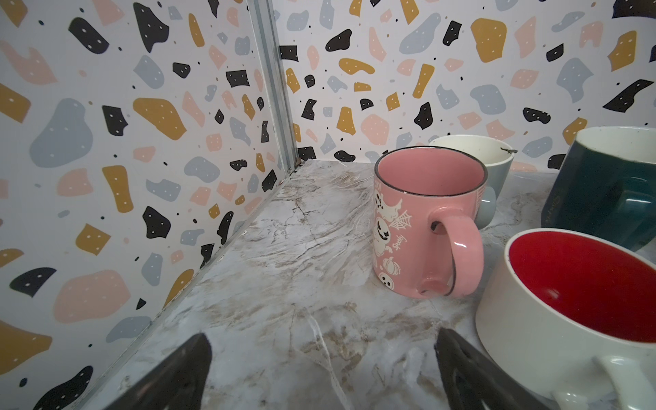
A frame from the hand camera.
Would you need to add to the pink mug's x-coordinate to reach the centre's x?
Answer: No.
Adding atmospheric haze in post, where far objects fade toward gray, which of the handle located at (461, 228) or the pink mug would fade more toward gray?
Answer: The pink mug.
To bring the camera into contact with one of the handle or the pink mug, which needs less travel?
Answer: The handle.
